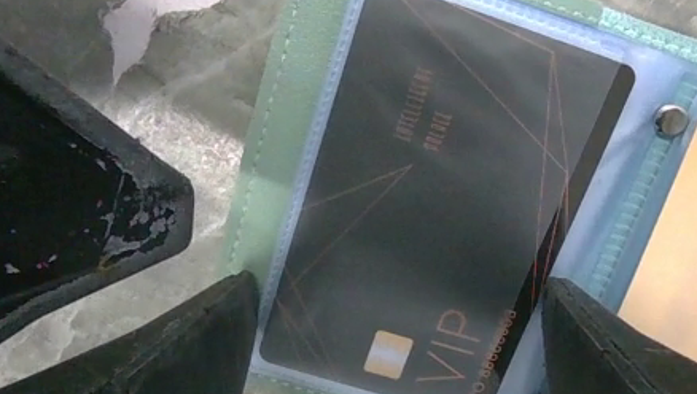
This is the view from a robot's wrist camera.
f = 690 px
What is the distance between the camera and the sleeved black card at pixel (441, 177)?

The sleeved black card at pixel (441, 177) has a depth from the camera of 14.5 cm.

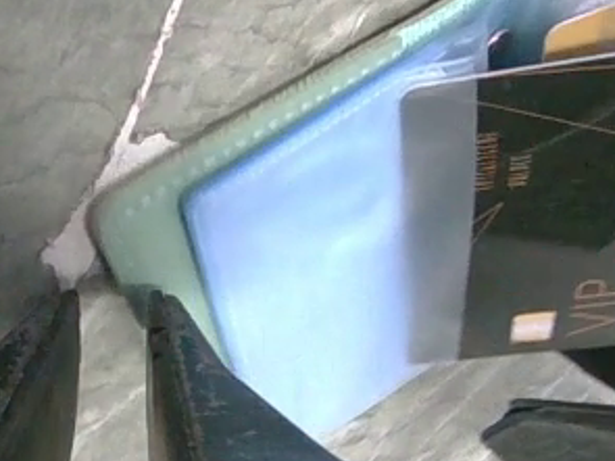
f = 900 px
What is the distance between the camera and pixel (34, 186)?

Pixel (34, 186) has a depth from the camera of 12.7 cm.

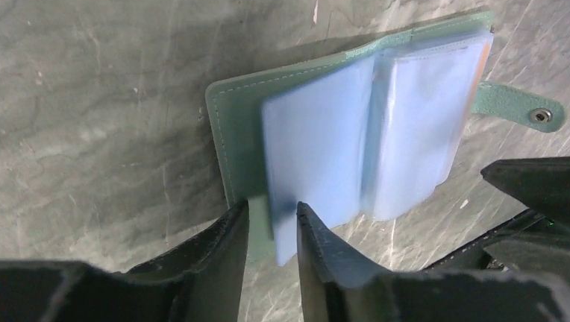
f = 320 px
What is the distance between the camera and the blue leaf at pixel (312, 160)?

The blue leaf at pixel (312, 160) has a depth from the camera of 14.8 cm.

